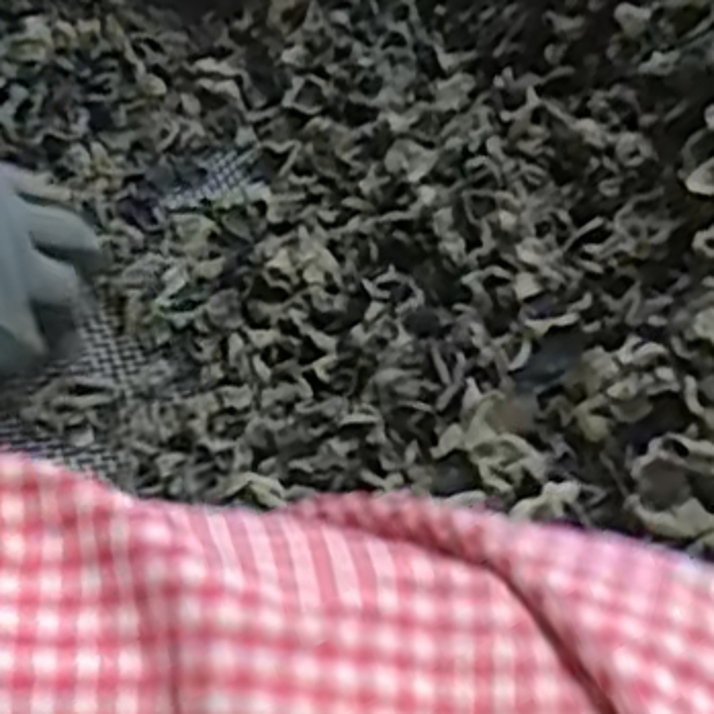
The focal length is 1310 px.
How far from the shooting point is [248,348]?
23.33 inches

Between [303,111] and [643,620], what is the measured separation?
0.528 meters

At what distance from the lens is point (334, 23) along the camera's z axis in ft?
2.423

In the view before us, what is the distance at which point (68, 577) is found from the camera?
22.3cm

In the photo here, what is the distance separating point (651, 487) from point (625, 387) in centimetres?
3.6

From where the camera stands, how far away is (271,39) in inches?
30.65

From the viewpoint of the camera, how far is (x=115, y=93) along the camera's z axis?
71.5 centimetres

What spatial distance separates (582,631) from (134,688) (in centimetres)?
7.5

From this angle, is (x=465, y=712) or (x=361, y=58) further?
(x=361, y=58)

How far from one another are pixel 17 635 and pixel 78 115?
519mm

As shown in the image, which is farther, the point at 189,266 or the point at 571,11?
the point at 189,266

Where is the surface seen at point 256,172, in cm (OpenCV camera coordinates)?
(-5.4, -9.9, 70.0)

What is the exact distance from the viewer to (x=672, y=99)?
1.525 ft

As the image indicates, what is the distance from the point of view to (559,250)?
18.86 inches

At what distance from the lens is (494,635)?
22.3 cm

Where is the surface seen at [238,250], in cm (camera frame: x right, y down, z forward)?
(-5.8, -5.2, 64.1)

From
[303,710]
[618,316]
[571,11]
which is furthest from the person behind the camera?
[571,11]

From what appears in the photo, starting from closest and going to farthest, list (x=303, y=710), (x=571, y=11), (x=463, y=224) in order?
1. (x=303, y=710)
2. (x=463, y=224)
3. (x=571, y=11)

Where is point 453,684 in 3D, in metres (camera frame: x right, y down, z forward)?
(0.016, 0.054, 0.217)

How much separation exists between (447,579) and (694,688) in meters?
0.045

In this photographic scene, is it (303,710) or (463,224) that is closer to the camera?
(303,710)

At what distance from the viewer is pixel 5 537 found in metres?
0.224

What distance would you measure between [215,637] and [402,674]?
0.032 meters
